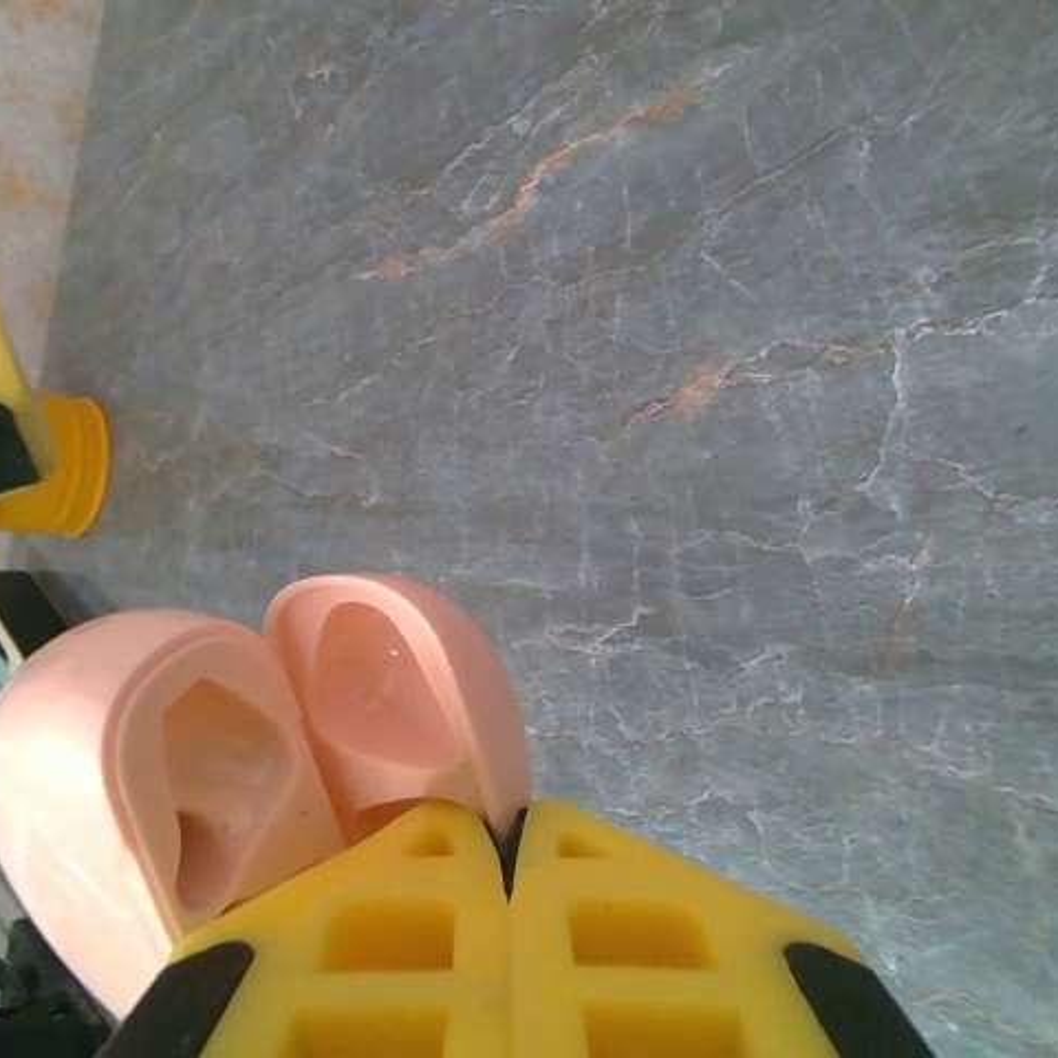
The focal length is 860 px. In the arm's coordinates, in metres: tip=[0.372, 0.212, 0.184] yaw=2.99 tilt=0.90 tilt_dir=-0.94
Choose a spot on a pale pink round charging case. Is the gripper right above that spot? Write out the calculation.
Pale pink round charging case: at (177, 759)
Spot straight below the gripper: (957, 729)
Gap right in the picture: about -0.010 m
Gap up in the picture: about 0.012 m, ignoring height (the point only appears below the landing spot because of the viewpoint)
Picture right, in the arm's axes = (cos(yaw), sin(yaw)) = (cos(2.99), sin(2.99)) = (-0.989, 0.151)
Picture up, in the arm's axes = (-sin(yaw), cos(yaw)) = (-0.151, -0.989)
Move = gap right * picture right + gap up * picture up = -0.010 * (-0.989, 0.151) + 0.012 * (-0.151, -0.989) = (0.008, -0.013) m
New position = tip + move = (0.372, 0.212) + (0.008, -0.013) = (0.380, 0.199) m
Distance to move = sqrt(0.008^2 + (-0.013)^2) = 0.015 m
Lined up (within 0.02 m)? 0.015 < 0.02, so yes
